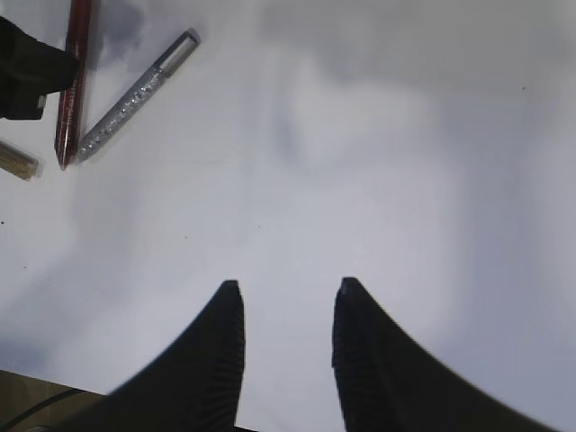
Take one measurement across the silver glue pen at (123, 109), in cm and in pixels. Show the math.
True size ≈ 13.1 cm
Edge pixels: (76, 159), (196, 34)
Apparent size = √((196 − 76)² + (159 − 34)²) = 173 px
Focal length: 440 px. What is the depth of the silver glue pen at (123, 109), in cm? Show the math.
Depth = focal length × true size ÷ apparent size = 440 × 13.1 ÷ 173 = 33.3 cm
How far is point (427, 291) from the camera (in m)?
0.31
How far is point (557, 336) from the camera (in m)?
0.29
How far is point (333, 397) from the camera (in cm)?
33.3
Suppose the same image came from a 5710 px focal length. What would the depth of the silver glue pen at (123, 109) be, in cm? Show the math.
Depth = focal length × true size ÷ apparent size = 5710 × 13.1 ÷ 173 = 432.4 cm
